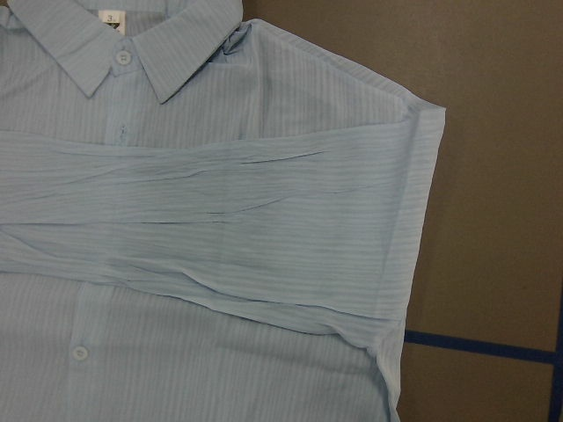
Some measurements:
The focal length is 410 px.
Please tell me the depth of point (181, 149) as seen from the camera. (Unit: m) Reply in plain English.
The range from the camera to point (181, 149) is 0.349 metres.
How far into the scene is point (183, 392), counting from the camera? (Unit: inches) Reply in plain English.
From the viewpoint of this photo, point (183, 392) is 12.9 inches away.
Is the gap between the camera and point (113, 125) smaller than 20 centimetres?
No
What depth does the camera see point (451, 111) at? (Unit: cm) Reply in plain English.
Measured from the camera, point (451, 111) is 34.2 centimetres away.
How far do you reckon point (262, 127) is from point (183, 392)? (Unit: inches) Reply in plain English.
The real-world distance between point (262, 127) and point (183, 392) is approximately 9.0 inches.
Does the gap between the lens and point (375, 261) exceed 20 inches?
No
